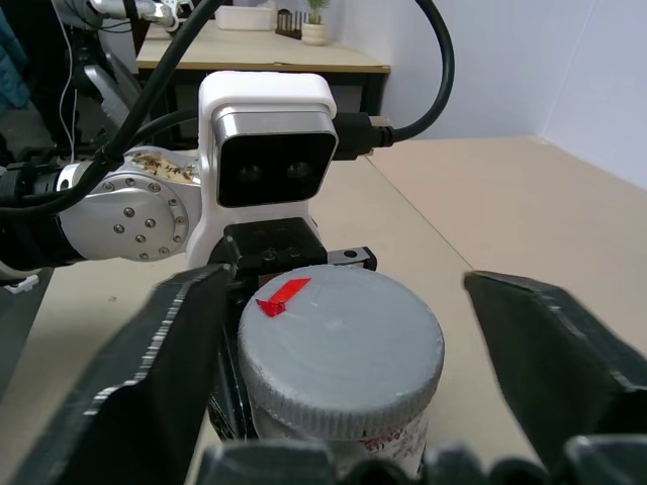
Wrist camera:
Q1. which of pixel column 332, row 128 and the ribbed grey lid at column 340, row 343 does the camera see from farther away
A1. pixel column 332, row 128

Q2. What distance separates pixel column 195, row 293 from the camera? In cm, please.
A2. 7.7 cm

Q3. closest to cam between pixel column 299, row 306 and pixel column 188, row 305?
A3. pixel column 188, row 305

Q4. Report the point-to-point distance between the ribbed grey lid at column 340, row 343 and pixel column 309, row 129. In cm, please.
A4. 7.2 cm

